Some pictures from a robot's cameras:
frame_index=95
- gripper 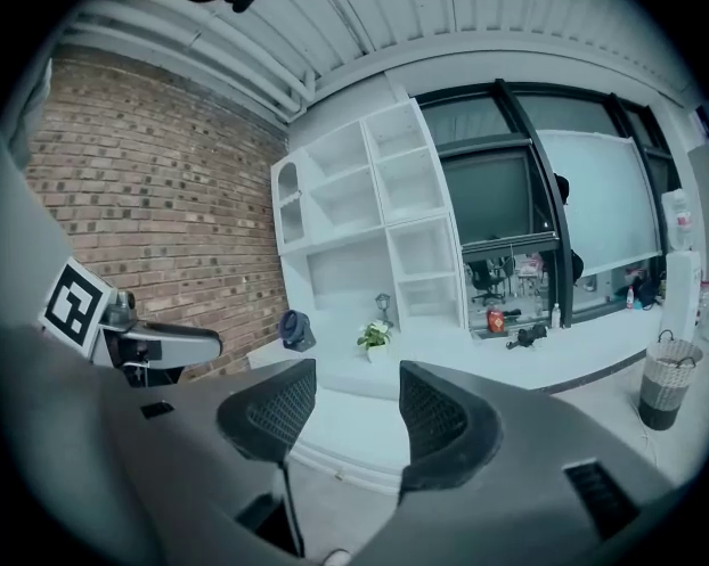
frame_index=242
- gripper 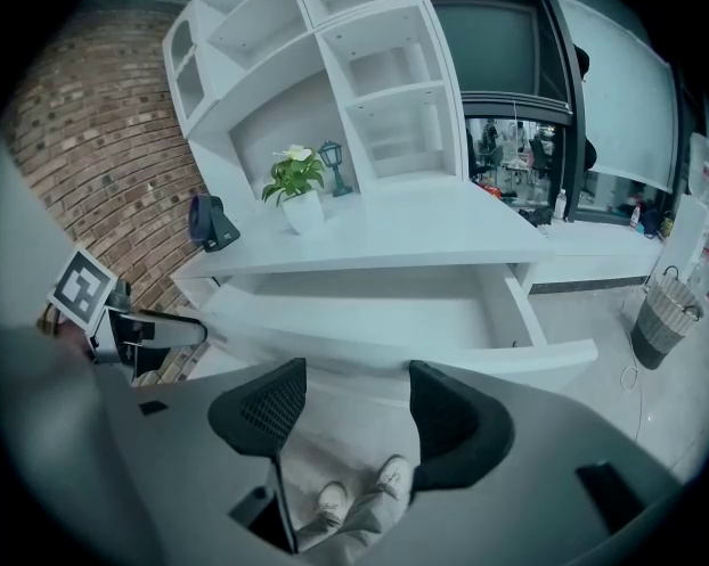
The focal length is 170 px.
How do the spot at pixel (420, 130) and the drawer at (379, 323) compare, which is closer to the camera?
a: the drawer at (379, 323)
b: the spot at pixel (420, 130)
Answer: a
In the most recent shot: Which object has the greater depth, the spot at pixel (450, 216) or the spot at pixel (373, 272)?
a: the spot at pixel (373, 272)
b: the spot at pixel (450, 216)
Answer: a
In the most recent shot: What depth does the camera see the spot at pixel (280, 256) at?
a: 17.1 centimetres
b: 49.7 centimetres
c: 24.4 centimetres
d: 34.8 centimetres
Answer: c
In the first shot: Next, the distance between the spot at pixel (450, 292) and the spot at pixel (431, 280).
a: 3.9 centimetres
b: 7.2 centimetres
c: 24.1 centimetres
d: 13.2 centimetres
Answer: d
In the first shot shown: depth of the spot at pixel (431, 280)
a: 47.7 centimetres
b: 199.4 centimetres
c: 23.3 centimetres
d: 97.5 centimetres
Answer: d
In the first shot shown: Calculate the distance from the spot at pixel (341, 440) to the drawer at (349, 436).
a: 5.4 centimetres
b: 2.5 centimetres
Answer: b
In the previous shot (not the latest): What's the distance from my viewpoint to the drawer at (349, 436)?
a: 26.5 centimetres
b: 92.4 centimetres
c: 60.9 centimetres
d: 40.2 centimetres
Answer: d
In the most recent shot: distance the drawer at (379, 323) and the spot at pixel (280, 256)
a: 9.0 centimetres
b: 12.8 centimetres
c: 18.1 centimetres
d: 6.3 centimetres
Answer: c
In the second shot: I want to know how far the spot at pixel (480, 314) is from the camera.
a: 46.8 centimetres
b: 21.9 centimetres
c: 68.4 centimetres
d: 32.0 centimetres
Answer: b
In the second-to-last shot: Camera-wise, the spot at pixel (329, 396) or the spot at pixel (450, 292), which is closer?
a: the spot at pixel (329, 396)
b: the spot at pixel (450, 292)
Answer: a
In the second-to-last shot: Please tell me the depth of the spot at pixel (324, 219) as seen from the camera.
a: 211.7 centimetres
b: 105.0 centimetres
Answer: b
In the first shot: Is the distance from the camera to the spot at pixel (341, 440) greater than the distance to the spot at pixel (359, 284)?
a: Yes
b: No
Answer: b
